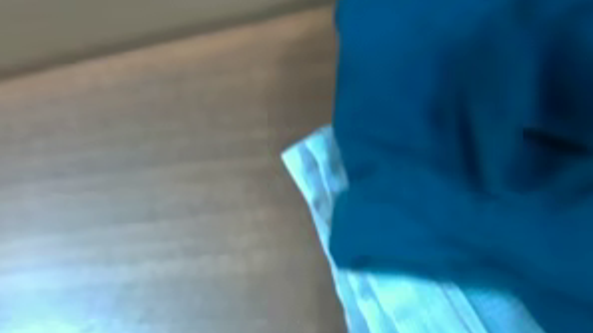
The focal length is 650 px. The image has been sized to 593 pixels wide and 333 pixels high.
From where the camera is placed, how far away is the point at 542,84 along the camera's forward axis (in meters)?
0.278

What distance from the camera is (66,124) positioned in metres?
0.483

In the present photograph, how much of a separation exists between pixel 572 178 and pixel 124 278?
0.287m

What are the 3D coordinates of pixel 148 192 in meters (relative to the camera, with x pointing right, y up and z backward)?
(-0.103, -0.018, -0.443)

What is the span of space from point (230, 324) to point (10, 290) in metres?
0.174

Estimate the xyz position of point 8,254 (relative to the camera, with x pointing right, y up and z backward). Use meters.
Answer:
(-0.211, -0.065, -0.464)

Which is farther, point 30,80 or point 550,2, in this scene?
point 30,80

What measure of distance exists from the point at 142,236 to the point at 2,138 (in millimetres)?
159

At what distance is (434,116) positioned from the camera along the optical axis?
11.66 inches

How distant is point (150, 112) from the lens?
46.3cm

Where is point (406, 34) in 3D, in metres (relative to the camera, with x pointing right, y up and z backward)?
(0.050, 0.061, -0.303)

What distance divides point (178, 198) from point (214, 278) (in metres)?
0.062

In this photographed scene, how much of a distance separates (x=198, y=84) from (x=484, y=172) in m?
0.243

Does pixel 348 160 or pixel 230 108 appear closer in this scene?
pixel 348 160

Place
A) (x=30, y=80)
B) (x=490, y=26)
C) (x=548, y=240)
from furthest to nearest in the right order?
(x=30, y=80), (x=490, y=26), (x=548, y=240)

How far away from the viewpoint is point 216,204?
0.425 metres

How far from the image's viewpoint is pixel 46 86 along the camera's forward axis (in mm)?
502

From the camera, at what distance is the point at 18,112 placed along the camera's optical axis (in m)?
0.502

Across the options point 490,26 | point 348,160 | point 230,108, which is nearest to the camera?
point 490,26

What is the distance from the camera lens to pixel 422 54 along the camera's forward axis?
0.299 m

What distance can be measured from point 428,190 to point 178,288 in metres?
0.198

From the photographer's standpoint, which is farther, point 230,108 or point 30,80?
point 30,80

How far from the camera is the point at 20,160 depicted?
48.7cm
